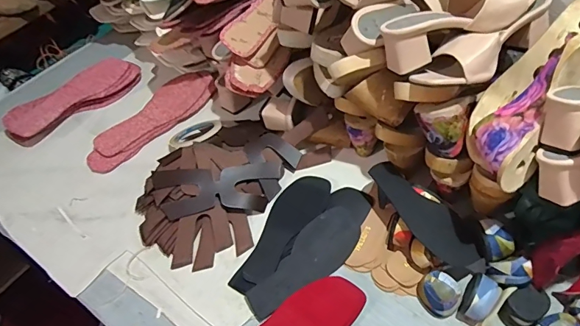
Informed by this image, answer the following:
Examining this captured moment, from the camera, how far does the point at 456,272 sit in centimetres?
59.3

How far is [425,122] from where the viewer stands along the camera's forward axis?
0.542m

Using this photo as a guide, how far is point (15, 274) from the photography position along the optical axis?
52.92 inches

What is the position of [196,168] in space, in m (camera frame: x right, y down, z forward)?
(-0.153, 0.010, 0.706)

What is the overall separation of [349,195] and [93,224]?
0.433 m

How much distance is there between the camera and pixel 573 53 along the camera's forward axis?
46.5 centimetres

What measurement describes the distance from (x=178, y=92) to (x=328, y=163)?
1.177ft

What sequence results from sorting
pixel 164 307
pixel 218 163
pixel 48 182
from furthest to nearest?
pixel 48 182 > pixel 218 163 > pixel 164 307

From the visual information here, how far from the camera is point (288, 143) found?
2.478 feet

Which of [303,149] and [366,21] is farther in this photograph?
[303,149]

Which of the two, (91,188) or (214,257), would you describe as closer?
(214,257)

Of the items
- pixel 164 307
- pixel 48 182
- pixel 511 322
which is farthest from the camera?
pixel 48 182

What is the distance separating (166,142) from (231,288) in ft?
1.111

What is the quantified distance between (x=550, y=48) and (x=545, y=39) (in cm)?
1.4

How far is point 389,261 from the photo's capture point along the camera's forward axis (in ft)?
1.995

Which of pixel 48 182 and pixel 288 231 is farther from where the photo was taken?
pixel 48 182

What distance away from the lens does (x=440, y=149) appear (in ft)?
1.841

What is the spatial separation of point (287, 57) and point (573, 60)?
43.9 centimetres

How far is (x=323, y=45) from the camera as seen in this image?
0.643m

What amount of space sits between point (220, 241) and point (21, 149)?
487 mm

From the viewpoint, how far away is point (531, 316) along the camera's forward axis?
51.2cm

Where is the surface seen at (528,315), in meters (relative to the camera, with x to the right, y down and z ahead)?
(0.319, 0.204, 0.513)

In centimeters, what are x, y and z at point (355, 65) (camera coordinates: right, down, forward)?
(9.3, -13.6, 57.6)
